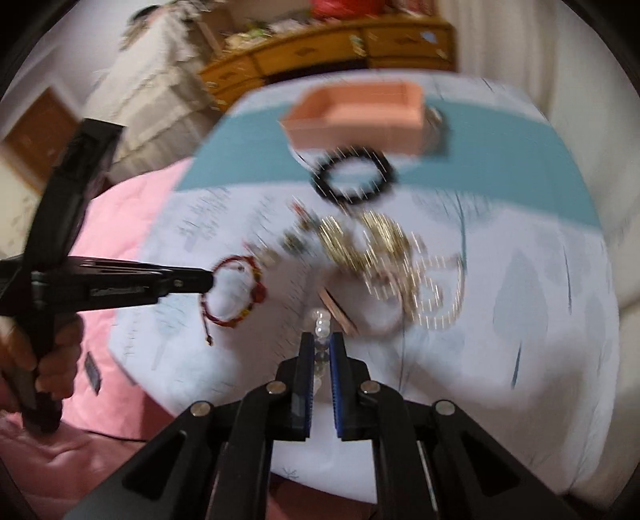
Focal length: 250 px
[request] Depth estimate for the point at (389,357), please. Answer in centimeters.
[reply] around 16.8 centimeters
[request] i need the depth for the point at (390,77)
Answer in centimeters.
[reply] around 34.5 centimeters
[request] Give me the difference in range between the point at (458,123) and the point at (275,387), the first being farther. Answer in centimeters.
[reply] around 17.4 centimeters
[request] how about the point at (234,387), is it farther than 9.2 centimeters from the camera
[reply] yes
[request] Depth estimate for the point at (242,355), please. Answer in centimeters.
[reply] around 20.1 centimeters
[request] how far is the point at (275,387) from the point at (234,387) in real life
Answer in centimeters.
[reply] around 14.5 centimeters
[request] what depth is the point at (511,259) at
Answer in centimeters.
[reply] around 16.5 centimeters
